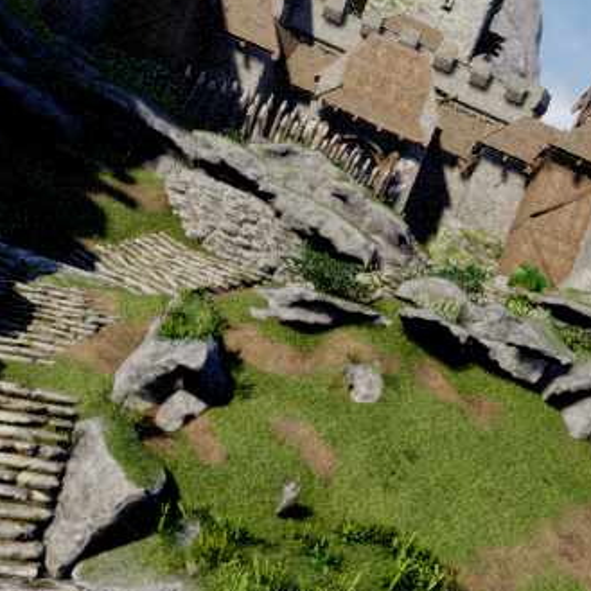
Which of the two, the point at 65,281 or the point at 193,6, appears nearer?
the point at 65,281

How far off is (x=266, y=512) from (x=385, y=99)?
25.2 meters

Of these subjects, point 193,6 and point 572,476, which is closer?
point 572,476

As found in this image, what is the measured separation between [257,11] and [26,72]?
16.1 meters

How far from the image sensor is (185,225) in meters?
22.5

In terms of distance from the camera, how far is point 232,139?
931 inches

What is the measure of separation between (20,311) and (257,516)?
7554mm

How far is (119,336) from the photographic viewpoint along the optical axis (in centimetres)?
1434

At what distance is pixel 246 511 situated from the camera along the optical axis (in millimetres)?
10988

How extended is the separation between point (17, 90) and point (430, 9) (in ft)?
137

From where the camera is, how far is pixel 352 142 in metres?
31.4

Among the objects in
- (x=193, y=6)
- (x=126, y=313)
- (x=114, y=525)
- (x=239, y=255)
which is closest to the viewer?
(x=114, y=525)

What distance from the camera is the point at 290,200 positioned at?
22.3m

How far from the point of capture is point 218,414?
13.0m

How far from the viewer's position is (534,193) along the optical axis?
26.9m

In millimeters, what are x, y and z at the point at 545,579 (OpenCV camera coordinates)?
(5253, 6002, 10784)

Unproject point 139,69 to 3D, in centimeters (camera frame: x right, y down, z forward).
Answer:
(-648, -969, 2869)

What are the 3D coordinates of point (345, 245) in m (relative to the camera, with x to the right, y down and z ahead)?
(2.04, -1.80, 22.17)

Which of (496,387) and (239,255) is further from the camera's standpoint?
(239,255)

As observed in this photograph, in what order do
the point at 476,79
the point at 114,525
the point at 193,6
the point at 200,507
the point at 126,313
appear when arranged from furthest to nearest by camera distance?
the point at 476,79, the point at 193,6, the point at 126,313, the point at 200,507, the point at 114,525

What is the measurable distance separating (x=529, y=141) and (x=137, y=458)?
27.5m

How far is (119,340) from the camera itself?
1417cm

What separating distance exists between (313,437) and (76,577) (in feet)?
17.9
